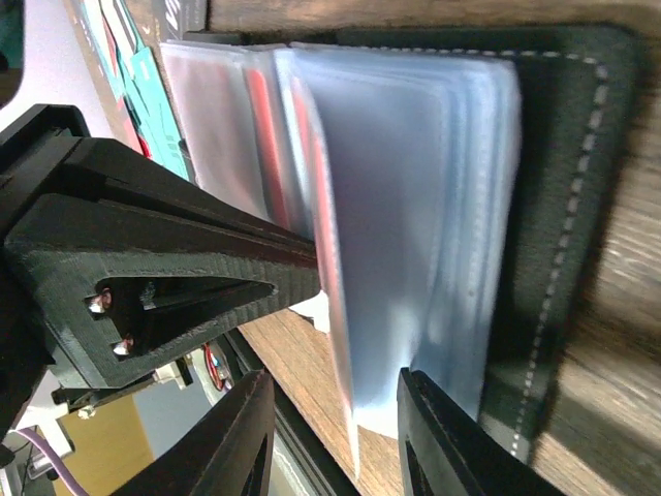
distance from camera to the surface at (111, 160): 4.6 in
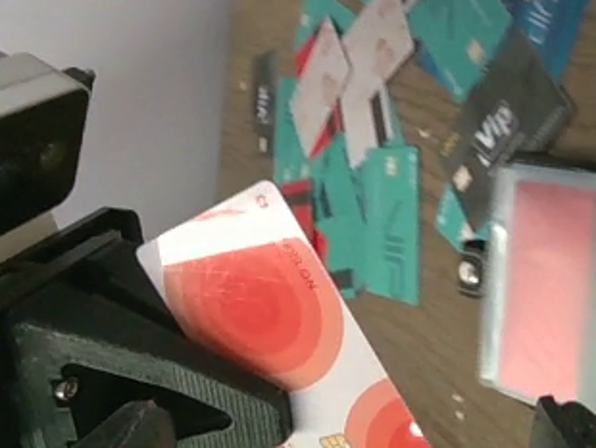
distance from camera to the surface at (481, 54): 13.7 in
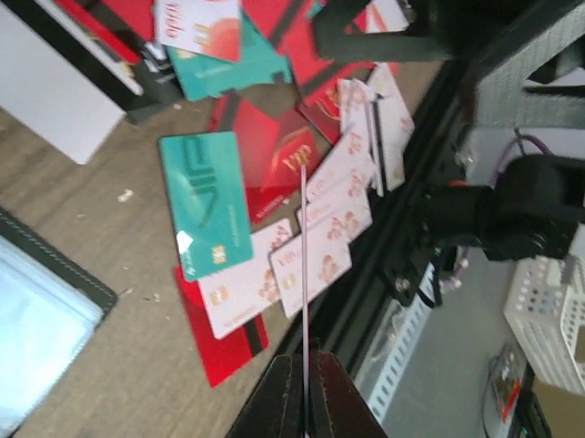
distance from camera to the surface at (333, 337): 14.3 in
